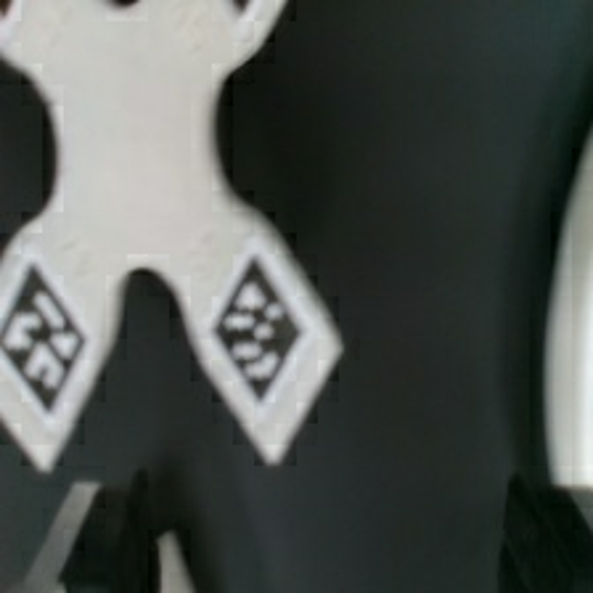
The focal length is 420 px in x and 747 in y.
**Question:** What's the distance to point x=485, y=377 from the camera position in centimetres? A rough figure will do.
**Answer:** 17

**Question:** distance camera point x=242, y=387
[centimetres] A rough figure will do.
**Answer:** 13

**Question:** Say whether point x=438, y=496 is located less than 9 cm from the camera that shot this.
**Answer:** nope

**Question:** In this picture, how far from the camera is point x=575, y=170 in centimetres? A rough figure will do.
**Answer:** 16

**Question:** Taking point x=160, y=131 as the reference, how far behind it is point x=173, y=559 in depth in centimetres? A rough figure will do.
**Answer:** 6

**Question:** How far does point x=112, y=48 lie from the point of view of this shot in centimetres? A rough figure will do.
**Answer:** 11

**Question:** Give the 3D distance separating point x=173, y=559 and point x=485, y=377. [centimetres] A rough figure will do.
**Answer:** 14

